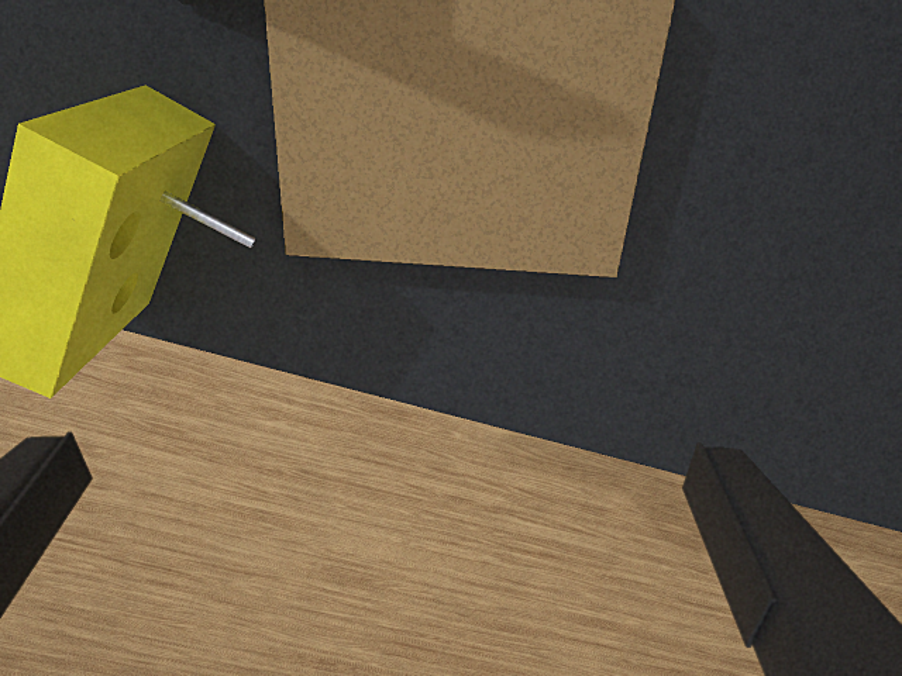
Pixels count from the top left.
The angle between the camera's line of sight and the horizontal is 60 degrees.
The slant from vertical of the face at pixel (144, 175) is 0 degrees.
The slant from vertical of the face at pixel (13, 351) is 90 degrees.
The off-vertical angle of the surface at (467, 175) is 90 degrees.
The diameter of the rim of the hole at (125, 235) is 30 millimetres.
